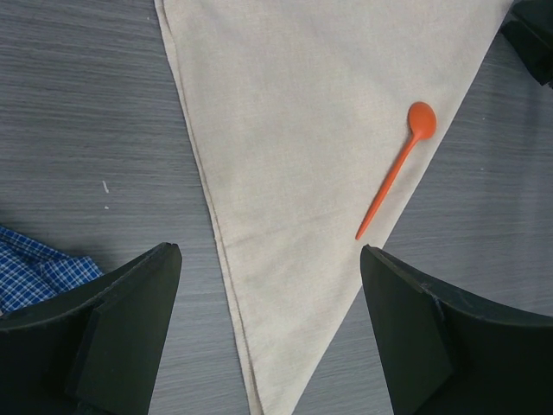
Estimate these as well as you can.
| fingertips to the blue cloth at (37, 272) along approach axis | 4.7 cm. |
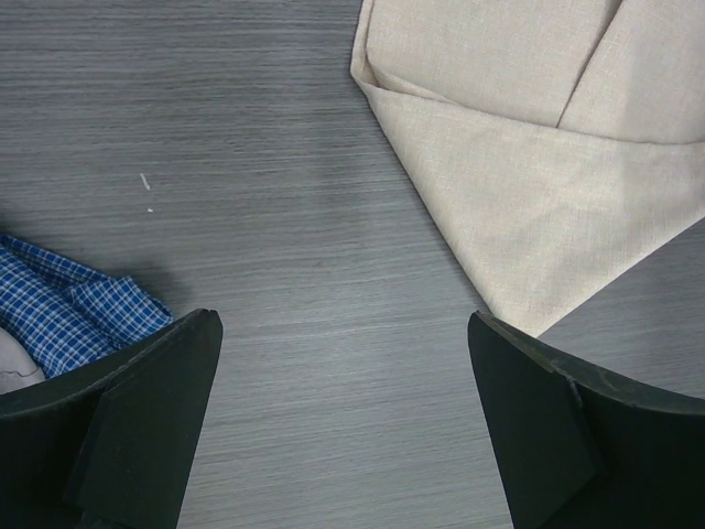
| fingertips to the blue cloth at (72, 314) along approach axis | 5.4 cm. |
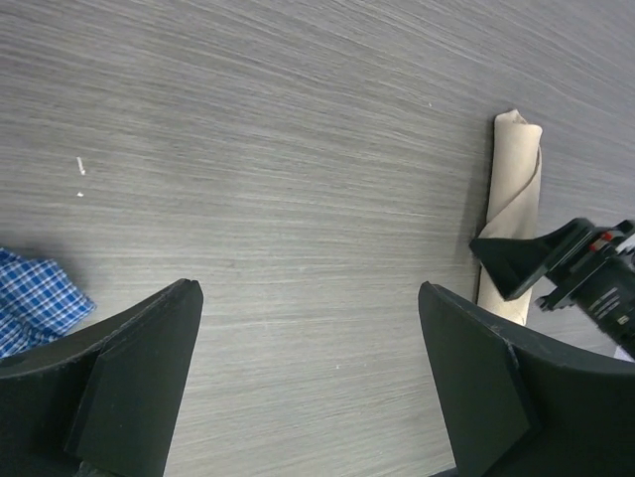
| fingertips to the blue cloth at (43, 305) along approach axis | 3.3 cm. |
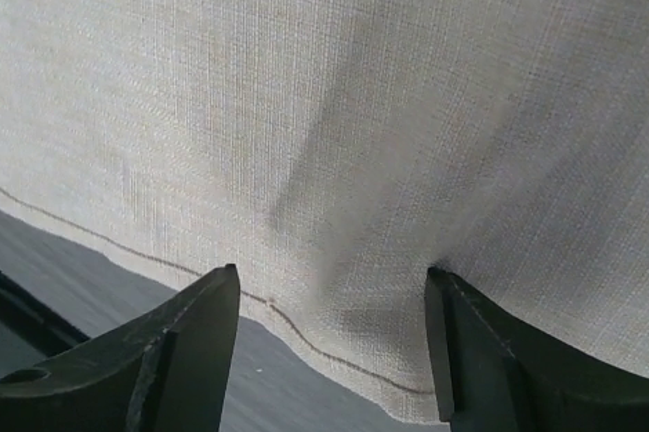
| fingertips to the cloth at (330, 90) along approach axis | 3.2 cm. |
